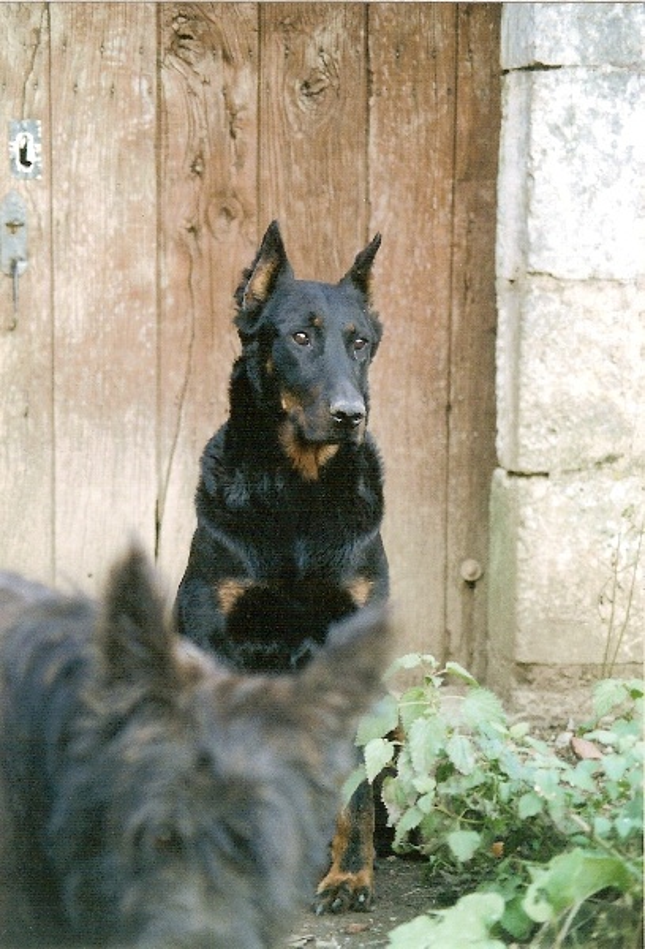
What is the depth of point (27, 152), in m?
4.855
